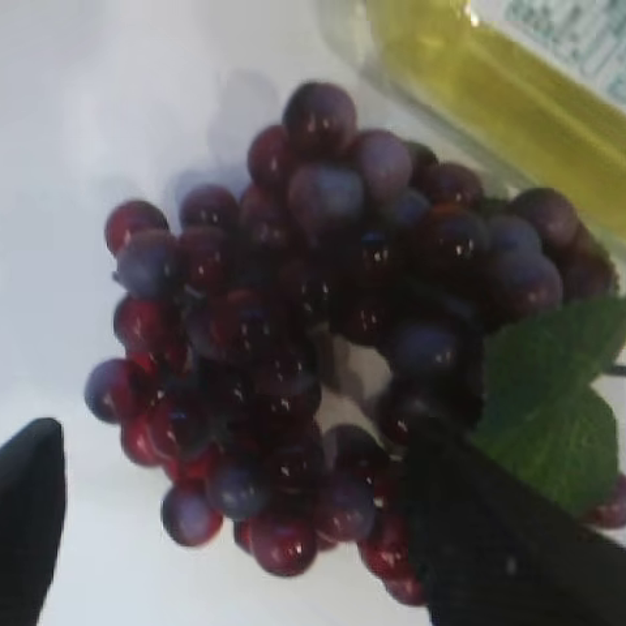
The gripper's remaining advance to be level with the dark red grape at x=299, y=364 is 4 centimetres.
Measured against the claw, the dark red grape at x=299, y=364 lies right.
